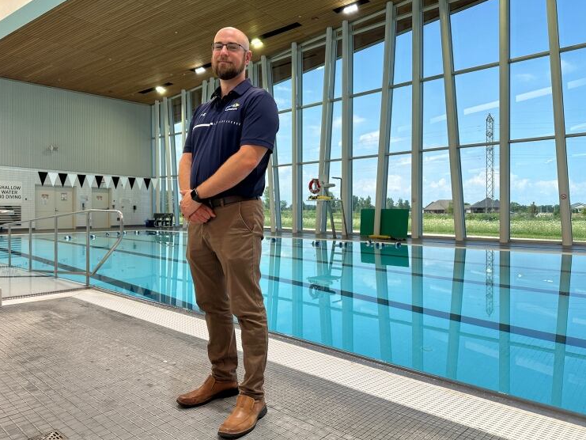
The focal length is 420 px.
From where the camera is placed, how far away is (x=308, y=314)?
11.9 feet

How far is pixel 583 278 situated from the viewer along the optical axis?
5.22 m

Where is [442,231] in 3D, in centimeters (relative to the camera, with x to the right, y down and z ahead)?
(396, 30, 1123)

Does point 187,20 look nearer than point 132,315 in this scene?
No

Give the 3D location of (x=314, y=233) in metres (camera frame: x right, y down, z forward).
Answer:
(0.67, 0.41, 13.34)

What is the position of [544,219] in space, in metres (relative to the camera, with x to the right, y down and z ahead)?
(5.70, -0.01, 9.62)

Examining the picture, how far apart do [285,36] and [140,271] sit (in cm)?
914

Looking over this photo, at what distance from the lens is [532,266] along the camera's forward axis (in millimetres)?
6321

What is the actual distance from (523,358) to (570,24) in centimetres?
955

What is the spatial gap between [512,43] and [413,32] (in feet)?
7.68

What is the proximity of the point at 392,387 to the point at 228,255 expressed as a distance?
94 centimetres

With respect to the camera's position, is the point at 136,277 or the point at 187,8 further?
the point at 187,8

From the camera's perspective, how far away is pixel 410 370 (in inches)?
81.0

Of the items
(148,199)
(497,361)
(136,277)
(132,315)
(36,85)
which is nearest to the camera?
(497,361)

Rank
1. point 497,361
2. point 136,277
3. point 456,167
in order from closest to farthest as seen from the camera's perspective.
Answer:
1. point 497,361
2. point 136,277
3. point 456,167

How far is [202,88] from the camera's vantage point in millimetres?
16790

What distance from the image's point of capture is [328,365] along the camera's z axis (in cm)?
210

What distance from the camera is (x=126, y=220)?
19354 mm

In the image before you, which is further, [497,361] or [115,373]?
[497,361]

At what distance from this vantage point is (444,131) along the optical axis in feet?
35.6

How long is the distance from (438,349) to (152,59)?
14134 millimetres

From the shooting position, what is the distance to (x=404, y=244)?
383 inches

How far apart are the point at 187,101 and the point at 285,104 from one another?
579cm
